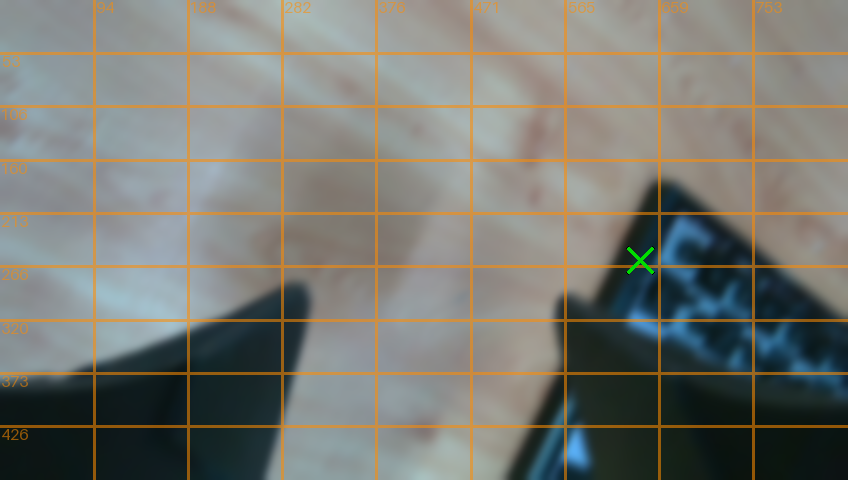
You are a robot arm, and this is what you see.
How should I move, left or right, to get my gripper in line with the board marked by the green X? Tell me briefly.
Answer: From what I can see, right.
